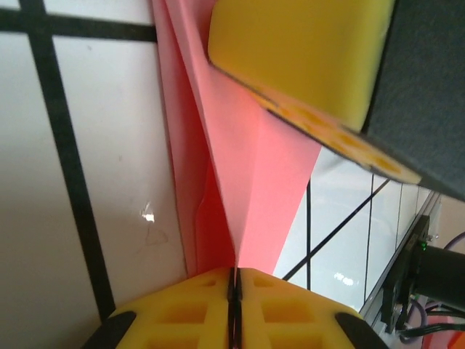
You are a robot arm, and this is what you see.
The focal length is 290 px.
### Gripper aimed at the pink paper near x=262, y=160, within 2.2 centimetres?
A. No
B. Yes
A

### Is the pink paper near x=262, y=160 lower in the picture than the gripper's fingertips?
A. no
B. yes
A

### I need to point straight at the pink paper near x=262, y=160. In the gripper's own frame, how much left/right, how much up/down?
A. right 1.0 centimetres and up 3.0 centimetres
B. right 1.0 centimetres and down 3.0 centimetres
A

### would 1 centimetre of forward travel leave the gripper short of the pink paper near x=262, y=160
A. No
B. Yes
B

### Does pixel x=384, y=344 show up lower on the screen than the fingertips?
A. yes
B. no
A

